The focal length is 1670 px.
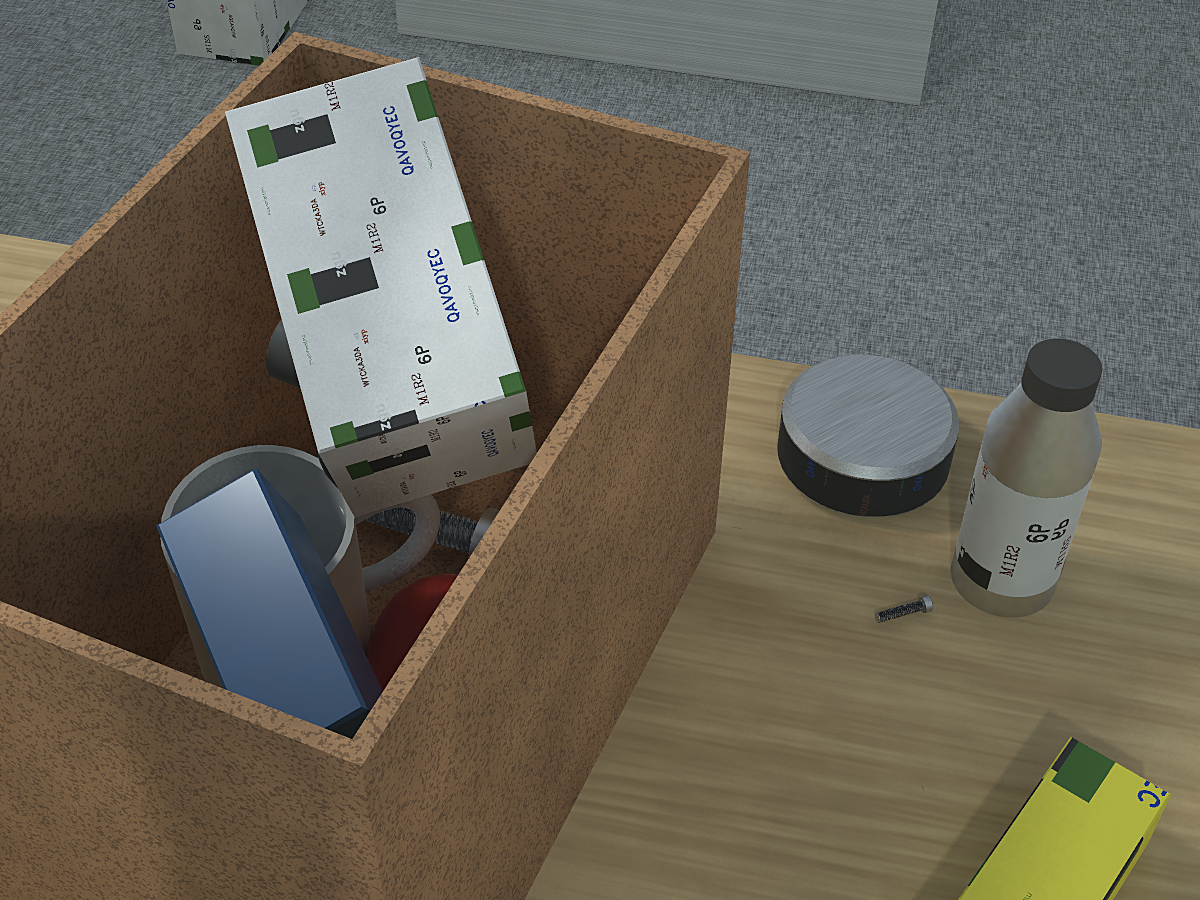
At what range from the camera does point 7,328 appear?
560mm

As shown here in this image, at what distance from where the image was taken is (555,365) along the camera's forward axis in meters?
0.750

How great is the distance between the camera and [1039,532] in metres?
0.715

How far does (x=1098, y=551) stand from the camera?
786 mm

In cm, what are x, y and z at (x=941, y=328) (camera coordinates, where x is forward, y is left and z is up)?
(224.8, -46.1, 16.4)

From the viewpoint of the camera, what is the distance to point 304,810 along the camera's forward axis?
0.475 m

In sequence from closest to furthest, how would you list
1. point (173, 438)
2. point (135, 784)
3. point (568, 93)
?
point (135, 784), point (173, 438), point (568, 93)

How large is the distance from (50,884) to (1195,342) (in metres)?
1.935

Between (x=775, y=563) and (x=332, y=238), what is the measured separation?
1.019ft

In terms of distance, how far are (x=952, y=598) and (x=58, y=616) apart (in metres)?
0.391

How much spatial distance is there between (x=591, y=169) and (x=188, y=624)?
0.238 metres

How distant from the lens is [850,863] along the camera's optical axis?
0.670 meters

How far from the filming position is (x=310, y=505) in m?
0.669

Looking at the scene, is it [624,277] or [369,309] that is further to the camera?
[624,277]

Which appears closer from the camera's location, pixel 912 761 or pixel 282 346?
pixel 282 346

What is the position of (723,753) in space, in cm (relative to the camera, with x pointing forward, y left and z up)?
(70.6, -5.2, -12.9)

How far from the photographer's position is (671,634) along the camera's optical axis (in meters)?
0.749

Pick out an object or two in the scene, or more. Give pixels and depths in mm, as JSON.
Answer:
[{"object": "box", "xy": [382, 288], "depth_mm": 544}, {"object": "block", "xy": [269, 606], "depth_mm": 549}]
